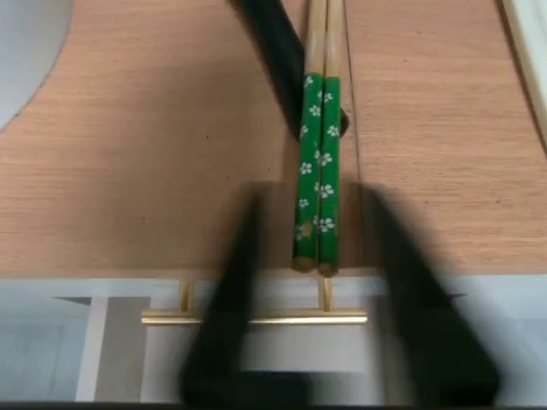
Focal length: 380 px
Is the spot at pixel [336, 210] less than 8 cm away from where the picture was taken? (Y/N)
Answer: N
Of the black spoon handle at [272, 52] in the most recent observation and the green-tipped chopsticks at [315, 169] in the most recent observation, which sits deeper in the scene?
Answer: black spoon handle
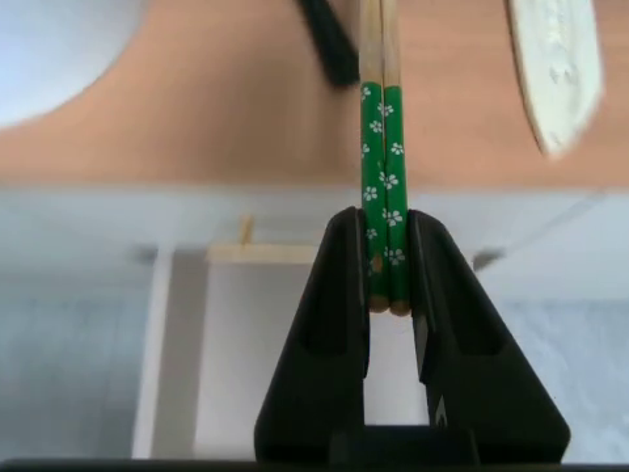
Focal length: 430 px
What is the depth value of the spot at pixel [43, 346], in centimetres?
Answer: 106.8
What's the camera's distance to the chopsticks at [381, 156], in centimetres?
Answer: 13.6
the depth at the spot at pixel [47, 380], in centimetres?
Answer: 104.5
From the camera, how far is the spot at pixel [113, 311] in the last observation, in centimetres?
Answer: 106.8
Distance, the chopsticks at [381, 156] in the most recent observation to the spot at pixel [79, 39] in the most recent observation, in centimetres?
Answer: 18.7
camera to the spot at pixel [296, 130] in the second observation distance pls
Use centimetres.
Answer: 25.5
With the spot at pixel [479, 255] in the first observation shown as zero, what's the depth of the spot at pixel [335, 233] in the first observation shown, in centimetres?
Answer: -3.0
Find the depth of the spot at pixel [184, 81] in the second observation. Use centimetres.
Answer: 26.5
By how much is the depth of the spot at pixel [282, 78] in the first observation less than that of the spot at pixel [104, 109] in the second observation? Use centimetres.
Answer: 7.8
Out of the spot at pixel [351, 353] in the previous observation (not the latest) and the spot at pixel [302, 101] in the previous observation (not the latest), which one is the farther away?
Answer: spot at pixel [351, 353] in the previous observation (not the latest)
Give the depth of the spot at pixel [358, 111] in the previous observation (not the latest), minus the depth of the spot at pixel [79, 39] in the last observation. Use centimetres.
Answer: -3.4
